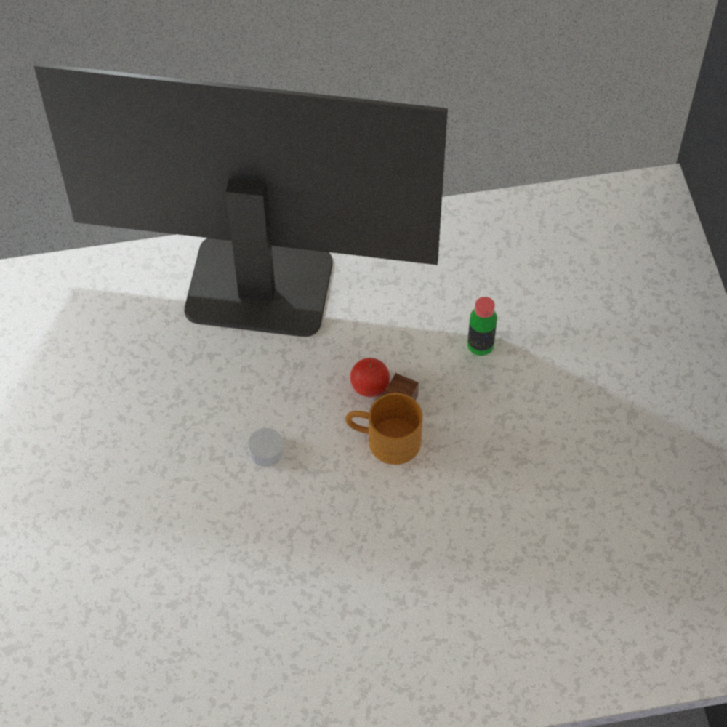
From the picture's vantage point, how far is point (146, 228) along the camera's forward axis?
245.3 centimetres

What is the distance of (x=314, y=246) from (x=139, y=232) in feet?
4.271

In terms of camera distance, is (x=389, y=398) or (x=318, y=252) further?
(x=318, y=252)

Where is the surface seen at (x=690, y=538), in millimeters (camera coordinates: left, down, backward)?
(-476, 255, -2313)

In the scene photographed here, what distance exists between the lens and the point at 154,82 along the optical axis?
216.1 cm

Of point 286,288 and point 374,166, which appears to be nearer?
point 374,166

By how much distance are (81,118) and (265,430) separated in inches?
20.89

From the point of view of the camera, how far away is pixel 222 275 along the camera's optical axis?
2552mm

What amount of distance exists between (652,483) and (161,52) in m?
2.064

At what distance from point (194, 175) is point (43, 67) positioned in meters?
0.276

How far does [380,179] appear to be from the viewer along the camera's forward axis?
2266 millimetres

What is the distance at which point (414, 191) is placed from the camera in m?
2.278

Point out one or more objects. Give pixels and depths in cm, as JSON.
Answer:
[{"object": "mug", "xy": [392, 427], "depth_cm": 240.9}, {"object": "cap", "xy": [265, 447], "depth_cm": 236.8}]

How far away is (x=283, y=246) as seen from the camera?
96.03 inches

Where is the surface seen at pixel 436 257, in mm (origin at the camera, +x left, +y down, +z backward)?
(-111, -160, -2406)

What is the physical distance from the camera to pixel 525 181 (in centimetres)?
372.2

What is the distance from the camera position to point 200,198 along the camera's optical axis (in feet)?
7.764
